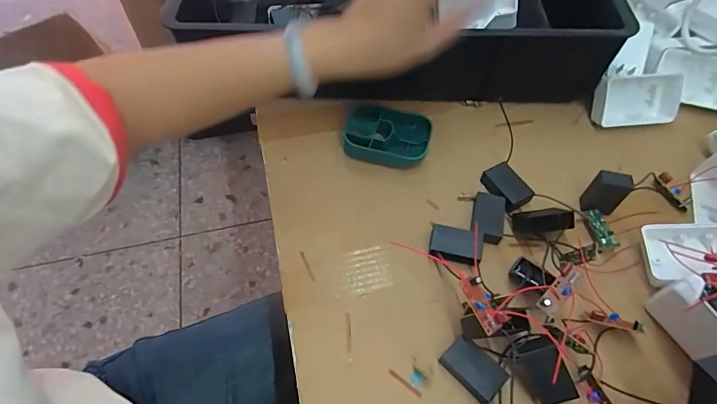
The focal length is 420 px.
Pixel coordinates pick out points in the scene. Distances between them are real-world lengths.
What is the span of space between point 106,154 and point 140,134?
0.076 meters

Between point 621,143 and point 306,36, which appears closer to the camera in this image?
point 306,36

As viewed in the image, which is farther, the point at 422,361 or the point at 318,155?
the point at 318,155

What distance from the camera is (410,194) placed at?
0.444 meters

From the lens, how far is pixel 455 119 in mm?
498

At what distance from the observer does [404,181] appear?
0.453 metres

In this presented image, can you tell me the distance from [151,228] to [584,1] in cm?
121.9

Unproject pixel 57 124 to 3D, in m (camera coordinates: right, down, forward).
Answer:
(-0.194, -0.050, 0.270)

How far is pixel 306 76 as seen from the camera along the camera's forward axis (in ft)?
1.150

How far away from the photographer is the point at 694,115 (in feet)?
1.627

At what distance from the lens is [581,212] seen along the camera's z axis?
1.397 ft

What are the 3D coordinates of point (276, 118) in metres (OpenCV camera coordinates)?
(-0.097, -0.099, 0.497)

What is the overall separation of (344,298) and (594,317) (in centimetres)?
21.6

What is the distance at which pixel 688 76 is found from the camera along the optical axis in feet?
1.683

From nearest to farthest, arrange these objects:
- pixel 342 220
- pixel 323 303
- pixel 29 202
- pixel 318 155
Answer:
pixel 29 202, pixel 323 303, pixel 342 220, pixel 318 155

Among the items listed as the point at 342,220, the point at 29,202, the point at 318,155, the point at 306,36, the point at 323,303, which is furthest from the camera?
the point at 318,155

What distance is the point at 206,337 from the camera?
501 mm

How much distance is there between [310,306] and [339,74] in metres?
0.205

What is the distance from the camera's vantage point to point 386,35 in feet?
1.101

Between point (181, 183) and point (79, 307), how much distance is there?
45.0 cm

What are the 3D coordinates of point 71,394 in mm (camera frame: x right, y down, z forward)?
(-234, 157, 341)

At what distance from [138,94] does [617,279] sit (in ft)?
1.491

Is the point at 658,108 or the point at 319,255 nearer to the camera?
the point at 319,255
